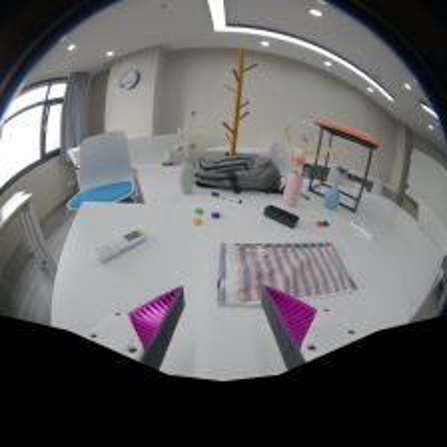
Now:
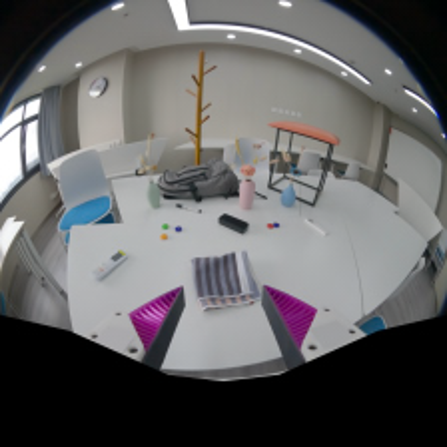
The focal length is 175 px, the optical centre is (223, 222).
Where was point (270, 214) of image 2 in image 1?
[315, 213]
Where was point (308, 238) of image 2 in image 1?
[357, 240]
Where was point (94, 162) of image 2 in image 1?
[120, 144]
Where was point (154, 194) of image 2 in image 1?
[188, 177]
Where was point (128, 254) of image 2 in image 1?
[148, 235]
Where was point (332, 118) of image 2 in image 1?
hidden
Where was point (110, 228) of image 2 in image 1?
[129, 207]
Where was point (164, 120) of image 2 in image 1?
[195, 122]
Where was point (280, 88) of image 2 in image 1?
[311, 101]
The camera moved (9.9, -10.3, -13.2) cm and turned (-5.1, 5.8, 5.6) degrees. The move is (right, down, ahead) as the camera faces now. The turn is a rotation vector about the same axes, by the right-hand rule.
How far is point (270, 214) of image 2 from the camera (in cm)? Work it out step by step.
Same point in image 1: (315, 213)
Lens distortion: too large to triangulate
Estimated depth ≈ 88.4 cm
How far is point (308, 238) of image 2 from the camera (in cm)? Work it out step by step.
Same point in image 1: (357, 240)
Lens distortion: too large to triangulate
Estimated depth ≈ 73.6 cm
